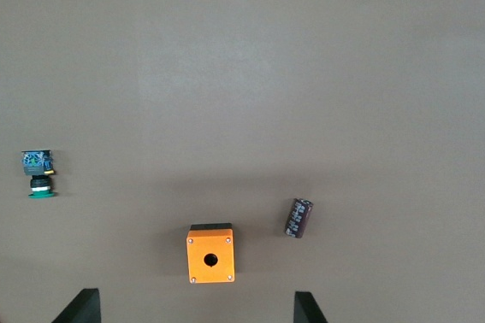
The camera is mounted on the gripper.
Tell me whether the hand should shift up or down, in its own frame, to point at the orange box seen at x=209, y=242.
down
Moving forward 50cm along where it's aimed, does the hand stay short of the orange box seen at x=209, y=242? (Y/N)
N
